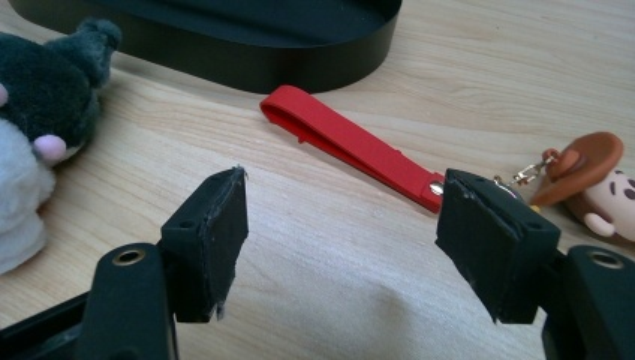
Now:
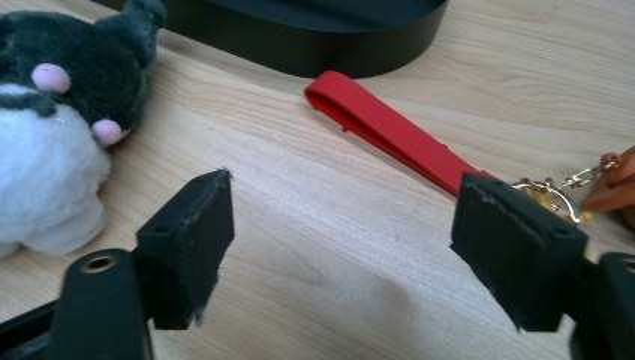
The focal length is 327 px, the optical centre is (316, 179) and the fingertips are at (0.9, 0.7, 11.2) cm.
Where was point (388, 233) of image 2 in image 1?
[344, 238]
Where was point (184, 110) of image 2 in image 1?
[139, 128]
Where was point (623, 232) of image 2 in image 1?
[569, 223]
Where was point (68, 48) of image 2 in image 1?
[8, 64]
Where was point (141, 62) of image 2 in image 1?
[92, 80]
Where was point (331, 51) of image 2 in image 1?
[286, 67]
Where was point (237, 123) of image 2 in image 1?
[193, 139]
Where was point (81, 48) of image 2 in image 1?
[23, 64]
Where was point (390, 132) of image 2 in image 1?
[346, 141]
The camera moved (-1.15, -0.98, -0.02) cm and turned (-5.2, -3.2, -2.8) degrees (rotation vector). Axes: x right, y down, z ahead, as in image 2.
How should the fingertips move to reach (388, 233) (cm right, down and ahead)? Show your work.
Match in image 1: (344, 238)
Lens distortion: small
Without the rotation = (344, 238) rotated by (5.2, 3.2, 2.8) degrees = (360, 210)
Disparity in x = 360 - 388 = -28 px
Pixels from centre = 360 - 316 = 44 px
Depth = (focal length × move right - pixels from centre × move ahead) / disparity = (327 × (-1.15) - 44 × (-0.02)) / (-28) = (-376.05 - (-0.88)) / (-28) = -375.17 / (-28) = 13.4 cm
Right of the camera = (x - centre x) × depth / focal length = (388 - 316) × 13.4 / 327 = 3.0 cm
Down from the camera = (y - centre y) × depth / focal length = (233 - 179) × 13.4 / 327 = 2.2 cm
Offset = (right, down, depth) - fingertips = (3.0, 2.2, 13.4) - (0.9, 0.7, 11.2) = (2.1, 1.5, 2.2) cm
Would the fingertips close on that exact spot? no
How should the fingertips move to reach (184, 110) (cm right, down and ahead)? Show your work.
Match in image 1: (139, 128)
Lens distortion: small
Without the rotation = (139, 128) rotated by (5.2, 3.2, 2.8) degrees = (162, 91)
Disparity in x = 162 - 184 = -22 px
Pixels from centre = 162 - 316 = -154 px
Depth = (focal length × move right - pixels from centre × move ahead) / disparity = (327 × (-1.15) - (-154) × (-0.02)) / (-22) = (-376.05 - 3.08) / (-22) = -379.13 / (-22) = 17.2 cm
Right of the camera = (x - centre x) × depth / focal length = (184 - 316) × 17.2 / 327 = -6.9 cm
Down from the camera = (y - centre y) × depth / focal length = (110 - 179) × 17.2 / 327 = -3.6 cm
Offset = (right, down, depth) - fingertips = (-6.9, -3.6, 17.2) - (0.9, 0.7, 11.2) = (-7.8, -4.3, 6.0) cm
Would the fingertips close on that exact spot? no
